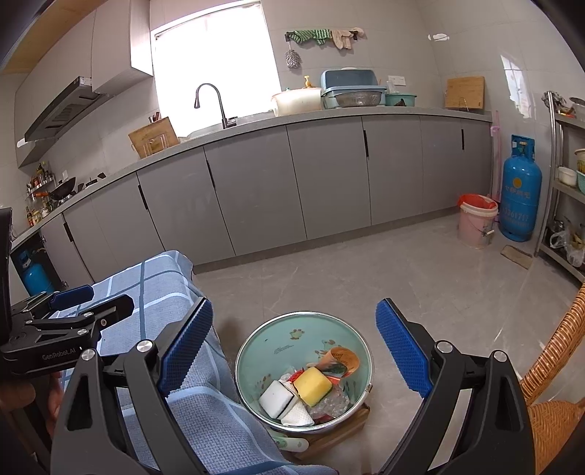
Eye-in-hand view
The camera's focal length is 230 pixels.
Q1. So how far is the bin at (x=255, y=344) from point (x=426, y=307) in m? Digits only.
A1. 0.746

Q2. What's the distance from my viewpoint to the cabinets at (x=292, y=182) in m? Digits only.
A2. 1.144

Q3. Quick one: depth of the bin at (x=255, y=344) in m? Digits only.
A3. 0.371

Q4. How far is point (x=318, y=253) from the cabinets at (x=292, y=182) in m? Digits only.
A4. 0.432

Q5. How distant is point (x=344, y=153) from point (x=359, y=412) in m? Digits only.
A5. 1.116

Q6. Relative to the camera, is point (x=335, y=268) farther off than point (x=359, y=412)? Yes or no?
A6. yes

